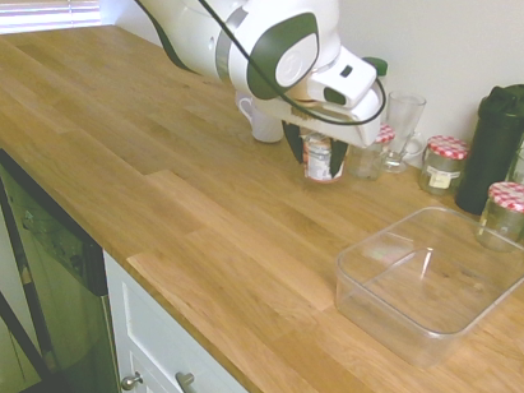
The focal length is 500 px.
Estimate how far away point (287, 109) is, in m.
0.723
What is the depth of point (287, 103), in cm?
71.5
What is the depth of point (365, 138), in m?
0.672
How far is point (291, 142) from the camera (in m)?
0.791
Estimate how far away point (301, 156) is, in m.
0.816
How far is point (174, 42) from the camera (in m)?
0.570
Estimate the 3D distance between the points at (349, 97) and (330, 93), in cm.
2.6
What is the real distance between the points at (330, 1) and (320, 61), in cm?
7.0
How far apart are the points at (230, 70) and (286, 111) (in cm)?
20.0
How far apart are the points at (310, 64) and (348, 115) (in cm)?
12.3
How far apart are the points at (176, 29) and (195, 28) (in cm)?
2.5
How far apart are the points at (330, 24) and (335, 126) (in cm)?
14.6
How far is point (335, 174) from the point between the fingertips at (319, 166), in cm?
4.2
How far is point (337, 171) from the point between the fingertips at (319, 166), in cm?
4.2
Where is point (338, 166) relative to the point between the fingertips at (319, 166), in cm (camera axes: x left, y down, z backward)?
-2.6, 0.7, 4.1
